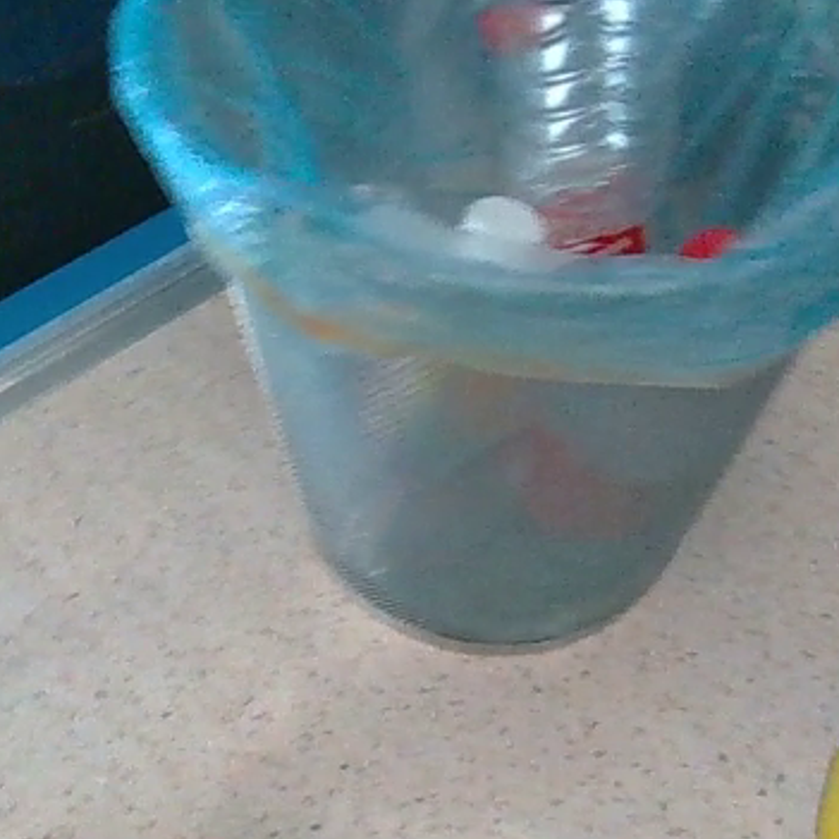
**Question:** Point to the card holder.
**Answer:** I don't see any card holder in this image.

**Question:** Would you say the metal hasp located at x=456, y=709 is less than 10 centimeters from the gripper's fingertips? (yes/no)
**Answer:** I don't see any metal hasp in this image.

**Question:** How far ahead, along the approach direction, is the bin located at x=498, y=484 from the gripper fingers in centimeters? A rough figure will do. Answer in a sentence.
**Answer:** That'd be 21 centimeters.

